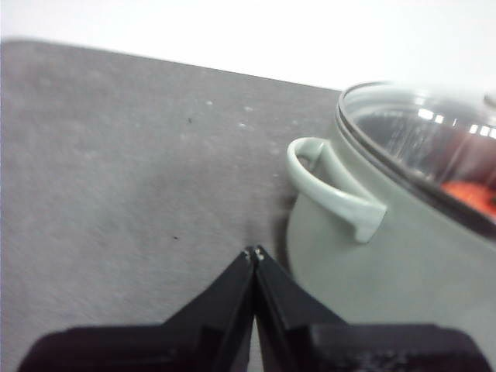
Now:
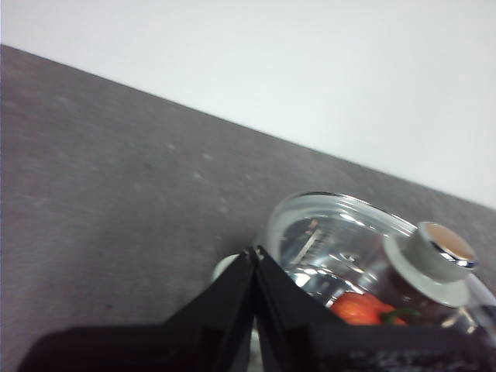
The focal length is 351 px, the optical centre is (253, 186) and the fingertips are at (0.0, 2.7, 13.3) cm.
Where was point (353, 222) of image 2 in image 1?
[431, 121]
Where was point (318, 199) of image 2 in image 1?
[382, 94]
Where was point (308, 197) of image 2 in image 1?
[366, 90]
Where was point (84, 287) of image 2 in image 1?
[141, 228]
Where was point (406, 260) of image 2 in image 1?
out of view
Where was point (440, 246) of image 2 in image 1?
out of view
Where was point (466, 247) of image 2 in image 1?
out of view
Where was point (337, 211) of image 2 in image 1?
[411, 109]
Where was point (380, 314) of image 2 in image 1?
[489, 200]
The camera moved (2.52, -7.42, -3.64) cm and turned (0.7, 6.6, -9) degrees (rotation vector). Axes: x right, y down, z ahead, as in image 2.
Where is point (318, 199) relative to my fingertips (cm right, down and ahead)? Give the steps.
Match in image 1: (382, 94)
Lens distortion: small
With the camera's turn undone = (382, 94) rotated by (-0.7, -6.6, 9) degrees = (349, 119)
Parallax in y = 119 - 199 = -80 px
Pixels from centre = 119 - 186 = -67 px
Depth = (focal length * move down - pixels from centre * move ahead) / parallax = (351 * (-7.42) - (-67) * (-3.64)) / (-80) = (-2604.42 - 243.88) / (-80) = -2848.3 / (-80) = 35.6 cm
Right of the camera = (x - centre x) * depth / focal length = (318 - 253) * 35.6 / 351 = 6.6 cm
Down from the camera = (y - centre y) * depth / focal length = (199 - 186) * 35.6 / 351 = 1.3 cm
From the fingertips = (right, down, depth) - fingertips = (6.6, 1.3, 35.6) - (0.0, 2.7, 13.3) = (6.6, -1.4, 22.3) cm
If I closed now, would that point be between the fingertips? no
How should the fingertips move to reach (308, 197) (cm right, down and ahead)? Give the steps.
Match in image 1: (366, 90)
Lens distortion: small
With the camera's turn undone = (366, 90) rotated by (-0.7, -6.6, 9) degrees = (335, 113)
Parallax in y = 113 - 197 = -84 px
Pixels from centre = 113 - 186 = -73 px
Depth = (focal length * move down - pixels from centre * move ahead) / parallax = (351 * (-7.42) - (-73) * (-3.64)) / (-84) = (-2604.42 - 265.72) / (-84) = -2870.14 / (-84) = 34.2 cm
Right of the camera = (x - centre x) * depth / focal length = (308 - 253) * 34.2 / 351 = 5.4 cm
Down from the camera = (y - centre y) * depth / focal length = (197 - 186) * 34.2 / 351 = 1.1 cm
From the fingertips = (right, down, depth) - fingertips = (5.4, 1.1, 34.2) - (0.0, 2.7, 13.3) = (5.4, -1.6, 20.9) cm
If I closed now, would that point be between the fingertips? no
